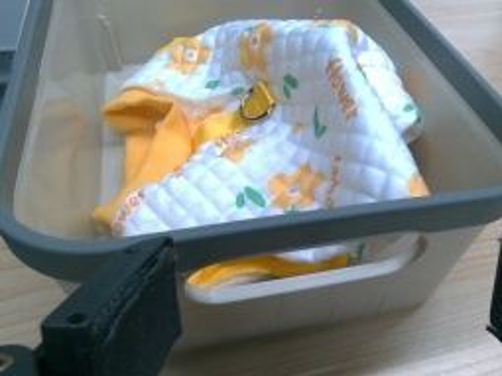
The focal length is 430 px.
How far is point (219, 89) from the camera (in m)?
0.254
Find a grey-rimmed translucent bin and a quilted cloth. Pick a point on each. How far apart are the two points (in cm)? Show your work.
Grey-rimmed translucent bin: pixel (89, 40), depth ≈ 28.6 cm
Quilted cloth: pixel (317, 158), depth ≈ 19.7 cm
Gap in the image plane ≈ 17.7 cm
Depth gap = 28.6 − 19.7 = 8.9 cm
Total distance = √(gap in the image plane² + depth gap²) = √(17.7² + 8.9²) = 19.8 cm
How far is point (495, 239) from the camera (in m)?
0.252
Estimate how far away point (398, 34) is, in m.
0.244
